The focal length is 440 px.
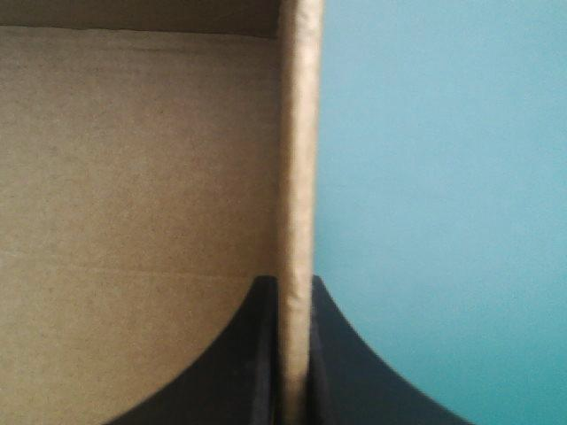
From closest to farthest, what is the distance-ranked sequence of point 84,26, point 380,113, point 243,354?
point 243,354
point 84,26
point 380,113

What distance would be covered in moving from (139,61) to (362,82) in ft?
0.37

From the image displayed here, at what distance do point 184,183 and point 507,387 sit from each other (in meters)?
0.21

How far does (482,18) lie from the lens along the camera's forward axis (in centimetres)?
22.8

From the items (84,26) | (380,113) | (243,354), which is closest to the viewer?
(243,354)

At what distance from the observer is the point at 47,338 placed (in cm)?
17.7

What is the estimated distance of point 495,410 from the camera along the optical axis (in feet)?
0.79

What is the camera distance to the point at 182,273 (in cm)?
17.1

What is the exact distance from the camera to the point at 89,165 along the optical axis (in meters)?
0.16

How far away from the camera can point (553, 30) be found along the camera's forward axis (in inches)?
9.15

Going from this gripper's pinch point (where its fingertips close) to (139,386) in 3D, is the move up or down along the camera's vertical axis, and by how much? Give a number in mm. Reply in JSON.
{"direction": "down", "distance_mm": 48}

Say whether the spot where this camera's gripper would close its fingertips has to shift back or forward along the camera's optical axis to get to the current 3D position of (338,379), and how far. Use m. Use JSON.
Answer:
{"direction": "back", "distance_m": 0.050}

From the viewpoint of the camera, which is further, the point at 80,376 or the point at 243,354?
the point at 80,376

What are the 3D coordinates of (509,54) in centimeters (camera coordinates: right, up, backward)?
(11.8, 7.2, -23.0)

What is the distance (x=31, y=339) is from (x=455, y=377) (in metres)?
0.21

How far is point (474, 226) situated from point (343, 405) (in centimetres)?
19.5

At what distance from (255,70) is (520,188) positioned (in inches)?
6.37

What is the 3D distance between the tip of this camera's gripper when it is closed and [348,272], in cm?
11.3

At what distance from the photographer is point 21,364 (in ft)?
0.59

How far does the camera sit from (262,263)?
0.17m

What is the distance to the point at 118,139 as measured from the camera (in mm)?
162

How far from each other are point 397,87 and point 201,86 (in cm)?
11.1

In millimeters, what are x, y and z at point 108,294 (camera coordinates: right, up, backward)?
(-68, -40, -172)

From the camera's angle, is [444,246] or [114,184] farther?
[444,246]

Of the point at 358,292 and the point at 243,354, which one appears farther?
the point at 358,292

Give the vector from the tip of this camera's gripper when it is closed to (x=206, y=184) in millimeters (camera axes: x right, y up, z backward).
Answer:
(-30, 35, -43)

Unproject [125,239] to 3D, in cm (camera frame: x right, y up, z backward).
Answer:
(-6.0, -1.8, -16.8)
